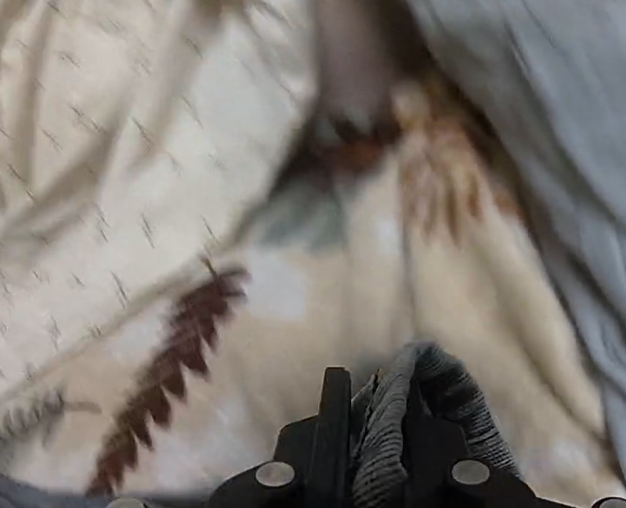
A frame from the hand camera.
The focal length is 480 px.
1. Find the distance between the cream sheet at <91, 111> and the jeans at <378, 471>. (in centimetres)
~36.8 cm
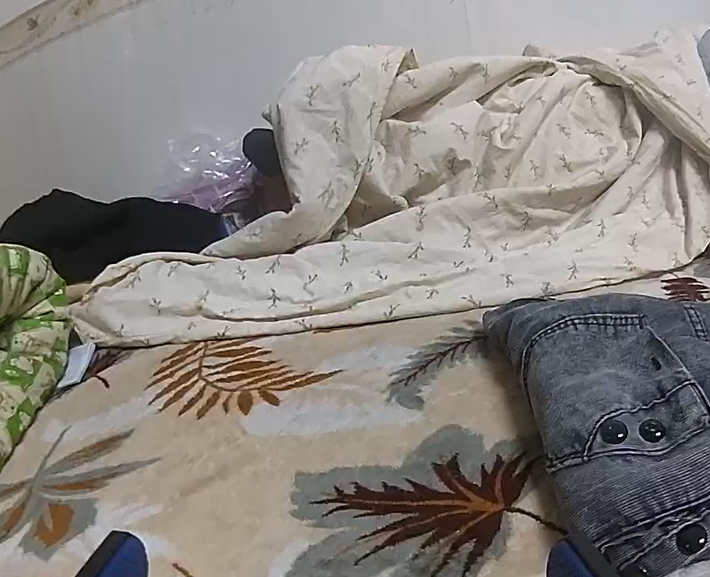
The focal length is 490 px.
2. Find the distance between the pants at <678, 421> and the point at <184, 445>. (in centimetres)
~30.3 cm
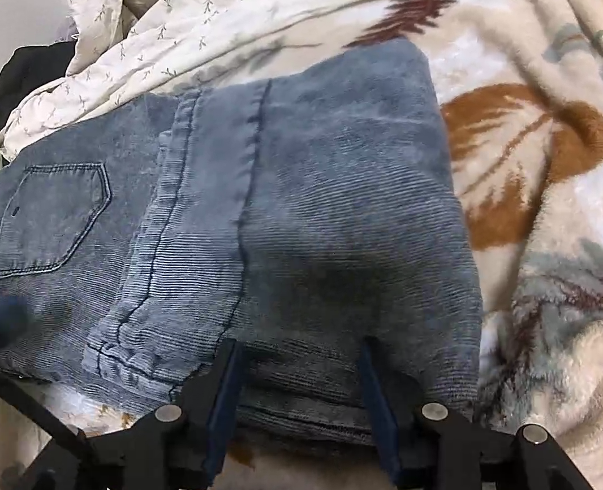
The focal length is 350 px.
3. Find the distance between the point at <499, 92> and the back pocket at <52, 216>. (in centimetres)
~32.5 cm
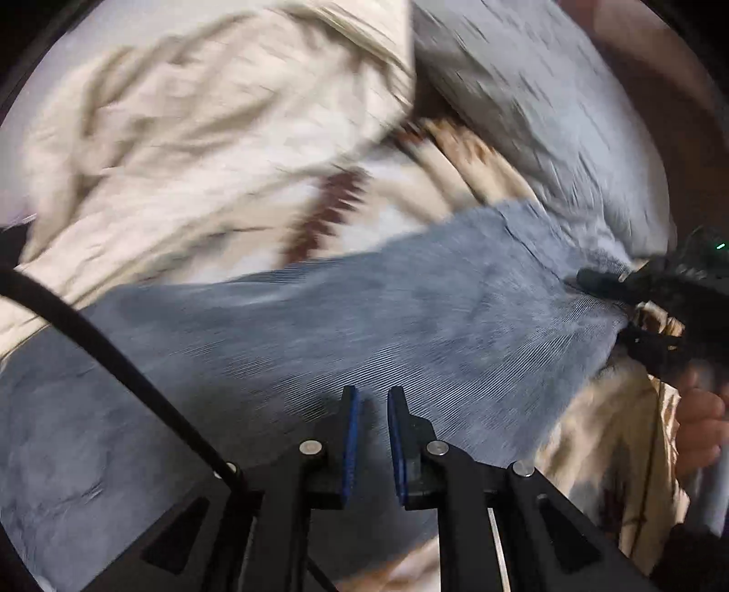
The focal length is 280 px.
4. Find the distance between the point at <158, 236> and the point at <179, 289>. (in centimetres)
~10.0 cm
